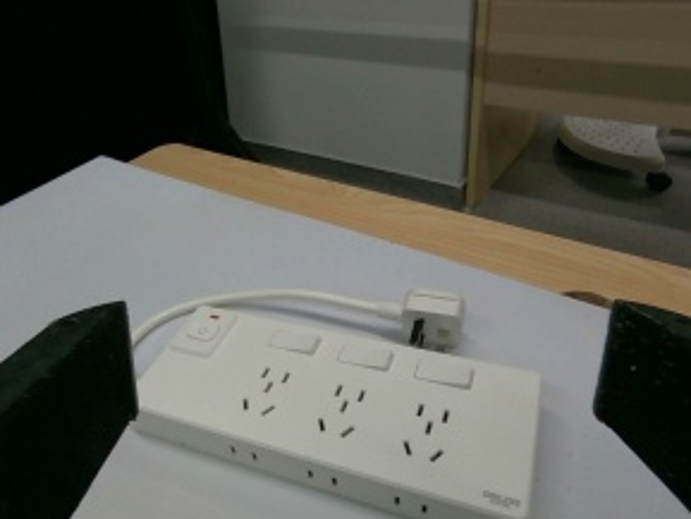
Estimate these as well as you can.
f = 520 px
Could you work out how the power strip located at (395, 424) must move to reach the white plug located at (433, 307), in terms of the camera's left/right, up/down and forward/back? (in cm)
right 3.0 centimeters, up 5.6 centimeters, forward 5.0 centimeters

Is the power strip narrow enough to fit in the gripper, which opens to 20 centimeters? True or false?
true

